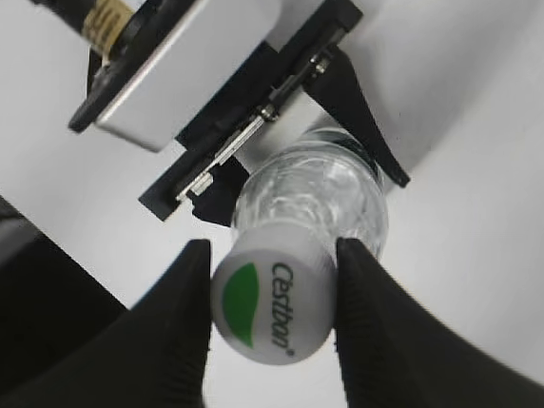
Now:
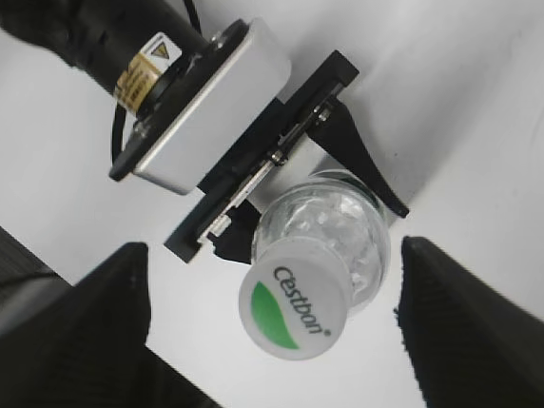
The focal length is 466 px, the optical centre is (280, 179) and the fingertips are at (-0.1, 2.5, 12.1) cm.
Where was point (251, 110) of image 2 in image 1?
[235, 57]
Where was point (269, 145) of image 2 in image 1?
[259, 99]
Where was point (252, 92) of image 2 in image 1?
[236, 35]
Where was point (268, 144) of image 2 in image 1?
[258, 96]
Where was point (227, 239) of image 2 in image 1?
[208, 199]
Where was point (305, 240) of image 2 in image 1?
[292, 223]
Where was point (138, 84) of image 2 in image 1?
[108, 24]
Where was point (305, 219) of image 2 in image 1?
[294, 192]
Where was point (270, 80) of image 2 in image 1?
[255, 20]
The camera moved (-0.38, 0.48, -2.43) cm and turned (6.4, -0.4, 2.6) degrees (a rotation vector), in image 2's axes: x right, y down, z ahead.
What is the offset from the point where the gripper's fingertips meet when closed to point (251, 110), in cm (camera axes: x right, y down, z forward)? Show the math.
Match in image 1: (235, 57)
Lens distortion: small
Corrected for the turn = (235, 57) rotated by (-6.4, 0.4, -2.6) degrees = (235, 113)
Disparity in x = 235 - 251 = -16 px
Pixels from centre = 235 - 280 = -45 px
Depth = (focal length * move right - pixels from centre * move ahead) / disparity = (466 * (-0.38) - (-45) * (-2.43)) / (-16) = (-177.08 - 109.35) / (-16) = -286.43 / (-16) = 17.9 cm
Right of the camera = (x - centre x) * depth / focal length = (251 - 280) * 17.9 / 466 = -1.1 cm
Down from the camera = (y - centre y) * depth / focal length = (110 - 179) * 17.9 / 466 = -2.7 cm
From the fingertips = (right, down, depth) - fingertips = (-1.1, -2.7, 17.9) - (-0.1, 2.5, 12.1) = (-1.0, -5.2, 5.8) cm
Is that point where the fingertips would close? no
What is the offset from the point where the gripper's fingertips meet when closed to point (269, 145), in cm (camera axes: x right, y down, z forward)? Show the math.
Match in image 1: (259, 99)
Lens distortion: small
Corrected for the turn = (259, 99) rotated by (-6.4, 0.4, -2.6) degrees = (260, 153)
Disparity in x = 260 - 269 = -9 px, too small to triangulate
Depth by eye: about 23.1 cm
Right of the camera = (x - centre x) * depth / focal length = (269 - 280) * 23.1 / 466 = -0.5 cm
Down from the camera = (y - centre y) * depth / focal length = (145 - 179) * 23.1 / 466 = -1.7 cm
From the fingertips = (right, down, depth) - fingertips = (-0.5, -1.7, 23.1) - (-0.1, 2.5, 12.1) = (-0.4, -4.2, 11.0) cm
Is that point where the fingertips would close? no
